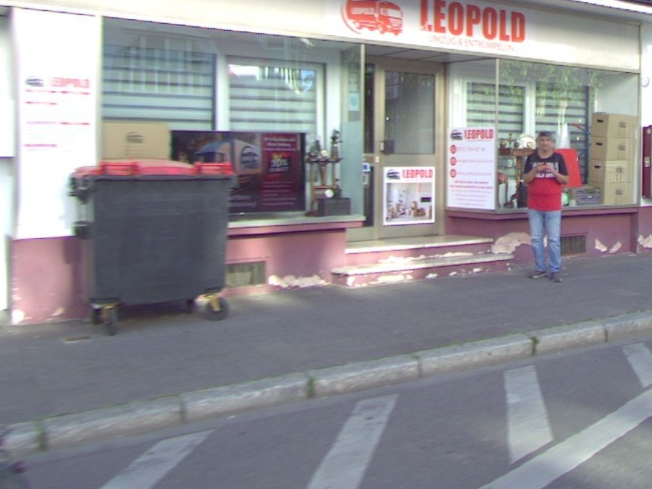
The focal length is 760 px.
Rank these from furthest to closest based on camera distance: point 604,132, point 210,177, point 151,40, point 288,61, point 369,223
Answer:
point 604,132, point 369,223, point 288,61, point 151,40, point 210,177

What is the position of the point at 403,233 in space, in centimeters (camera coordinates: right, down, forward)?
(98, -13, 957)

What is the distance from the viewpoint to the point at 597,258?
32.0 ft

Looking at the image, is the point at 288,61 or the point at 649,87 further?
the point at 649,87

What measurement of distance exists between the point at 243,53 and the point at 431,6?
85.6 inches

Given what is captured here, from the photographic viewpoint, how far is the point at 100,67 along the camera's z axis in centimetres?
702

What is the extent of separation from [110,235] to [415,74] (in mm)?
5413

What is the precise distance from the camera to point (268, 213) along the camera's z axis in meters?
8.46

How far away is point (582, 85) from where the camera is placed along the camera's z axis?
36.8 feet

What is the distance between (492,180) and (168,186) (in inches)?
171

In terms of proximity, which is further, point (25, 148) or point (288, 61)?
point (288, 61)

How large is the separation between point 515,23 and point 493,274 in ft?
9.98

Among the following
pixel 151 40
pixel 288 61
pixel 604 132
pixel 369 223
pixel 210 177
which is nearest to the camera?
pixel 210 177

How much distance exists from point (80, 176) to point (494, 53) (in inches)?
199

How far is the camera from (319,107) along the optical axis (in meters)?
8.96

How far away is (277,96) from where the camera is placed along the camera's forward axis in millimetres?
8890

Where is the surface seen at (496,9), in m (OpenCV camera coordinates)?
(2.06, -2.75, 8.92)

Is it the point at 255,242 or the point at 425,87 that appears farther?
the point at 425,87

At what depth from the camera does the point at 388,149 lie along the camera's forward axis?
11179 millimetres

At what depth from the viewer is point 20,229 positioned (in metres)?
6.88

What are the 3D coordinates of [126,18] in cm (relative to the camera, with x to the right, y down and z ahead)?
(-187, -207, 748)

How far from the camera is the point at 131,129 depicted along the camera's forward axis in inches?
284

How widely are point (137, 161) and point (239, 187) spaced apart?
1.73 metres
